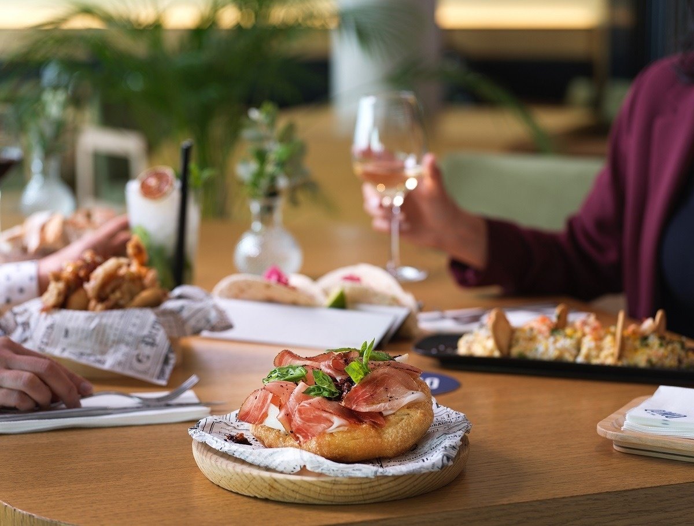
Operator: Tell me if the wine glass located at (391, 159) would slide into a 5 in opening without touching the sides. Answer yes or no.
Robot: yes
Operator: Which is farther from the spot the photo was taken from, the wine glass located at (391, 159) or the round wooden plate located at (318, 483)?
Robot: The wine glass sits farther back.
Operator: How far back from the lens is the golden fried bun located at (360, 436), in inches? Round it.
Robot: The depth is 40 in.
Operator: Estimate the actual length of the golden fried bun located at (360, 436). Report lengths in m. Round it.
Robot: About 0.12 m, I think.
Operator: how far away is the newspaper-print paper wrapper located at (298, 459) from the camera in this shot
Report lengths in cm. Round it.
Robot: It's 102 cm away.
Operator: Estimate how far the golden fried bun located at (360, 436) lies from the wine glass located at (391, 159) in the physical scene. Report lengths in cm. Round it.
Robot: Somewhere around 61 cm.
